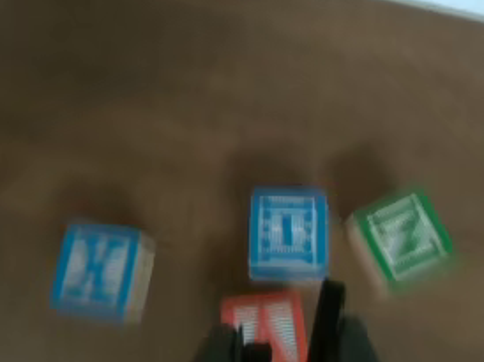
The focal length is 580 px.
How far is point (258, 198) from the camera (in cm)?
22.9
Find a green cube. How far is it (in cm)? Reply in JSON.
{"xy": [398, 233], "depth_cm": 22.4}
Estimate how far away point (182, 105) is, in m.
0.276
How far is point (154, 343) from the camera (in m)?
0.245
